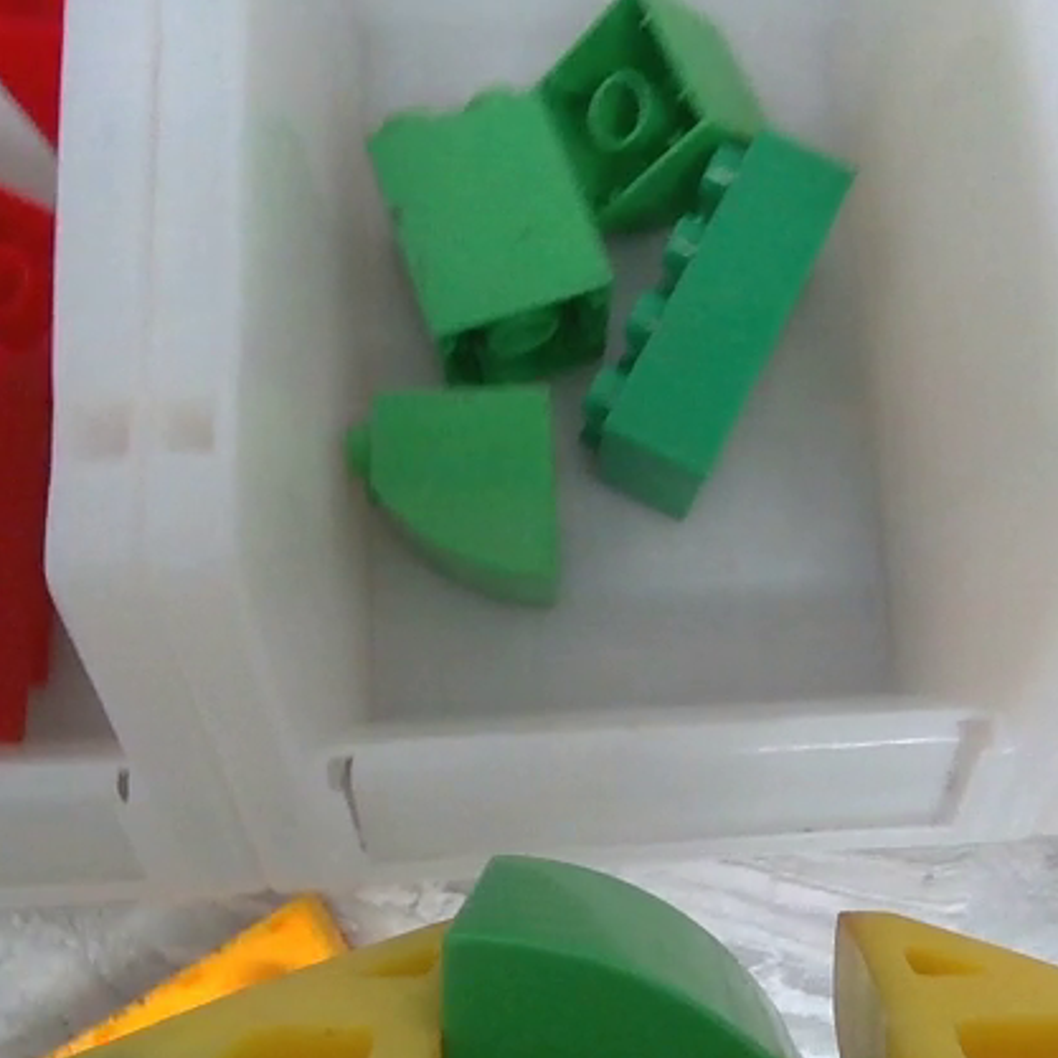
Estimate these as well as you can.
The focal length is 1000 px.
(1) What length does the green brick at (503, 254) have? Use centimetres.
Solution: 4.6 centimeters
